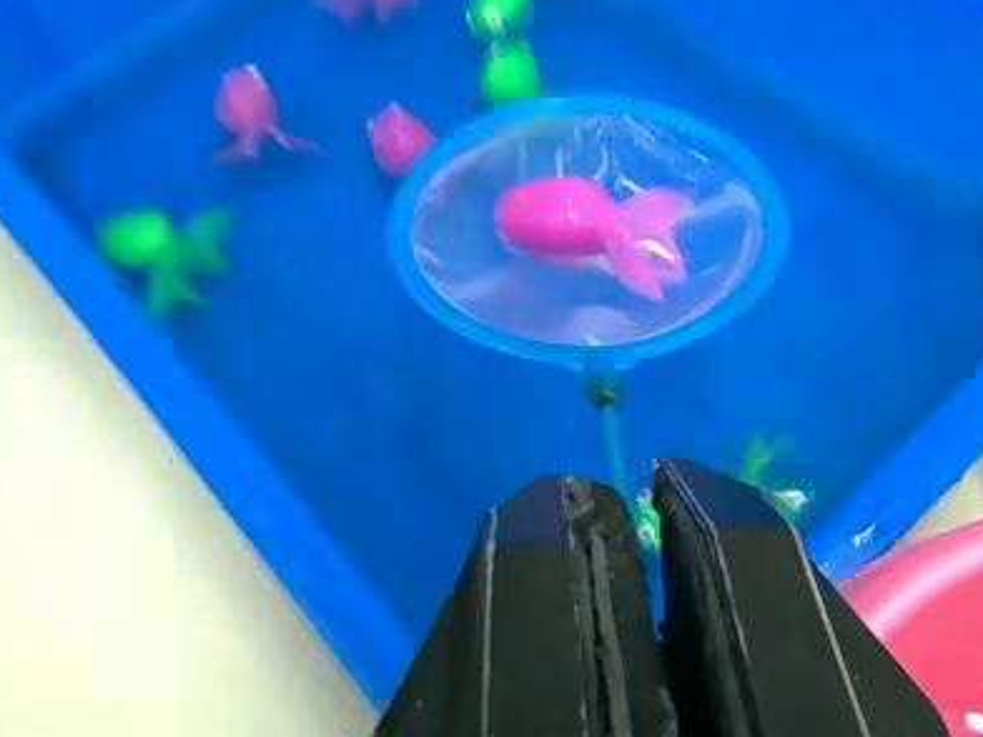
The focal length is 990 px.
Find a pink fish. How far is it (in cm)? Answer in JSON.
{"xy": [560, 219], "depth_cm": 19.6}
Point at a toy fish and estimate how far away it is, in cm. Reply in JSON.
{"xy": [141, 241], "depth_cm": 25.3}
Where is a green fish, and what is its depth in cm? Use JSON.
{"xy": [500, 11], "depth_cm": 29.1}
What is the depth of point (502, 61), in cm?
27.8
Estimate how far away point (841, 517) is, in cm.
15.0
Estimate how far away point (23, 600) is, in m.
0.224
